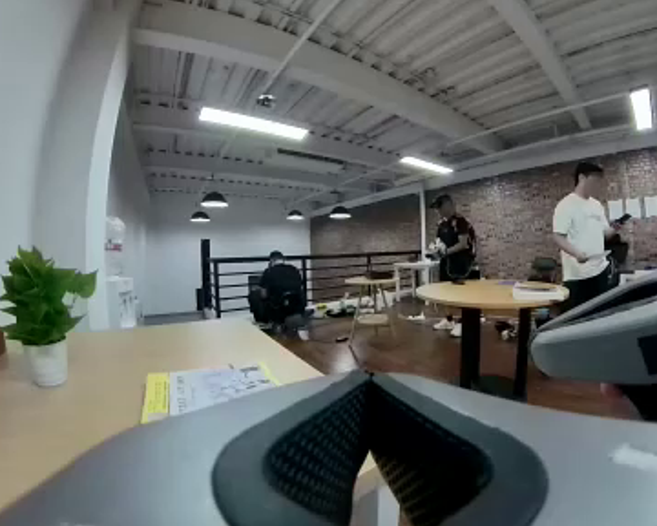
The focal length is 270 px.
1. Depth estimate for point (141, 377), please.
0.58 m.
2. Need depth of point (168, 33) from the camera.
1.54 m.
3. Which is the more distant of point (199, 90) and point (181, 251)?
Point (181, 251).
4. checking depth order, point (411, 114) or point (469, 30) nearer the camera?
Point (469, 30).
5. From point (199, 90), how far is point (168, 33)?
1.45 m.
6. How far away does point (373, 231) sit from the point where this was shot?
6.08 m.
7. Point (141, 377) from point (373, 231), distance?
5.77 m.
